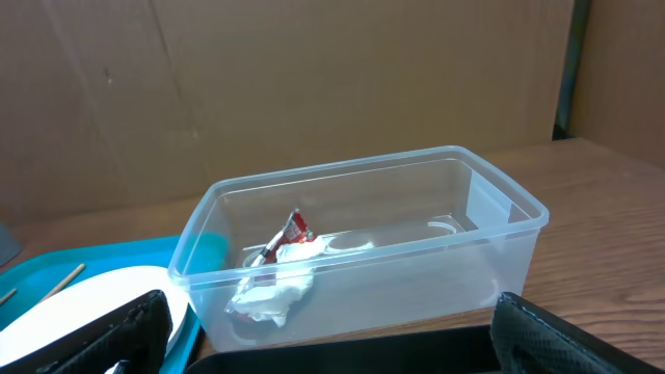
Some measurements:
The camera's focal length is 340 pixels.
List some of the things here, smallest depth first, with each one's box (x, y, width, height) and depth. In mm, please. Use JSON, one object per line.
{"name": "crumpled plastic wrapper", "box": [227, 237, 99, 90], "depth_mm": 275}
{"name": "white plate", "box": [0, 266, 188, 101], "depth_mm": 363}
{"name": "clear plastic container", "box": [168, 146, 381, 205], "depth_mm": 431}
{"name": "blue tray", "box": [0, 236, 201, 138], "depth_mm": 443}
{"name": "cardboard panel", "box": [44, 0, 167, 204], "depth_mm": 513}
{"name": "cardboard panel", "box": [570, 0, 95, 167], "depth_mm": 546}
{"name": "cardboard panel", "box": [155, 0, 418, 180], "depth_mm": 556}
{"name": "cardboard panel", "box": [0, 0, 127, 222], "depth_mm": 572}

